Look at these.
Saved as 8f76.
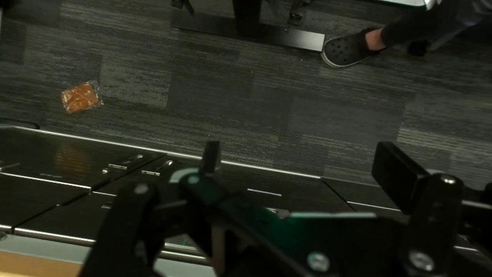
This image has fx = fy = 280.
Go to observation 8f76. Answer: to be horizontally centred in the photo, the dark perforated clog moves left.
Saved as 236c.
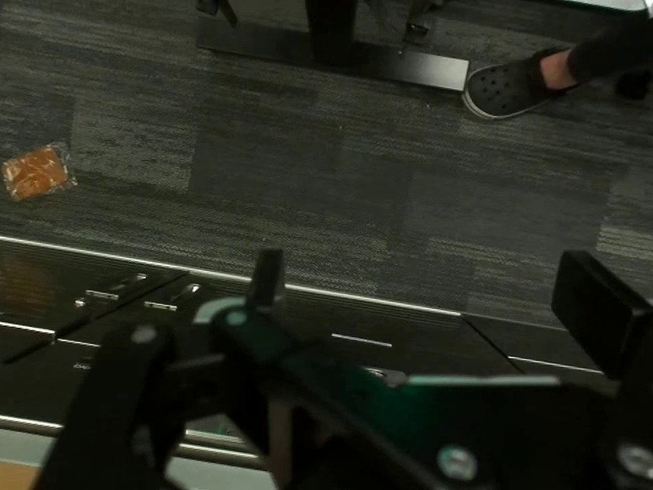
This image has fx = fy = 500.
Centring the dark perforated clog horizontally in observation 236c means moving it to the left.
